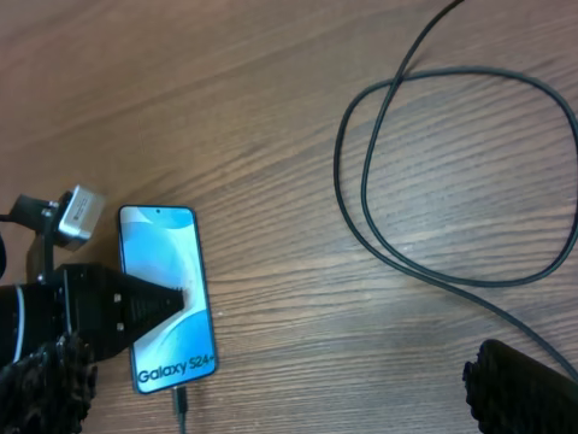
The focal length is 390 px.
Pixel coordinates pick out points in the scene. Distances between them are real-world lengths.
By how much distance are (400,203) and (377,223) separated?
0.027 metres

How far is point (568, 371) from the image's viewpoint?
0.936 ft

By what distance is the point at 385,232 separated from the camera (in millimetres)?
340

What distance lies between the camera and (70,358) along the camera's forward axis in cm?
8.4

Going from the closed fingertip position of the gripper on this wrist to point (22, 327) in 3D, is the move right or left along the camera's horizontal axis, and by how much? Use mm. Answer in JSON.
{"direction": "left", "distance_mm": 167}

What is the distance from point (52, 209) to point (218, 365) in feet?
0.640

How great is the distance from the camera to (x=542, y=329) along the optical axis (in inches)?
11.66

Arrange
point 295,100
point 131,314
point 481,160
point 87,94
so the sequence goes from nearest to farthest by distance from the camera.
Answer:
point 131,314 < point 481,160 < point 295,100 < point 87,94

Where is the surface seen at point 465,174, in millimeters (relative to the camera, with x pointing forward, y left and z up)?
(330, -150, 36)

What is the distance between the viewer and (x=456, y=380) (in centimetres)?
30.6

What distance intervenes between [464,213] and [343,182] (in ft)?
0.346

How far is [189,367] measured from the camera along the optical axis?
0.354 m

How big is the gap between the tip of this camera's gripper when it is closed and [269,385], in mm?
275

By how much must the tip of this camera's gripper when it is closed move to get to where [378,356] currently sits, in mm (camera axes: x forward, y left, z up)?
(230, -75, -81)

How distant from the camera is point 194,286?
0.371 meters

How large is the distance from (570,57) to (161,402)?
0.473 m

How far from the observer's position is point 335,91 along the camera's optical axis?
37.6 centimetres

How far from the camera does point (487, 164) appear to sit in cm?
32.7

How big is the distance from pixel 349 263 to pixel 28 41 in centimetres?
50.9

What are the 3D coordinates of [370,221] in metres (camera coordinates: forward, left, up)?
(0.342, -0.071, -0.004)

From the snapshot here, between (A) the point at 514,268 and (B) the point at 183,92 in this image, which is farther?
(B) the point at 183,92

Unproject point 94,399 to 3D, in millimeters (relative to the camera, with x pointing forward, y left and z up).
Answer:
(388, 195, -183)

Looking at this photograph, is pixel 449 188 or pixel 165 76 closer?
pixel 449 188

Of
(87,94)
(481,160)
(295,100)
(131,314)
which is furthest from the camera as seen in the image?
(87,94)

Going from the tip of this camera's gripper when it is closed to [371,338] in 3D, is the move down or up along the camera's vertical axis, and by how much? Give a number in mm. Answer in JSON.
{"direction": "down", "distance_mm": 67}

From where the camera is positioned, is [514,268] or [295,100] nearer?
[514,268]

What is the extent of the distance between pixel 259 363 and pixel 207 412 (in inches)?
2.65
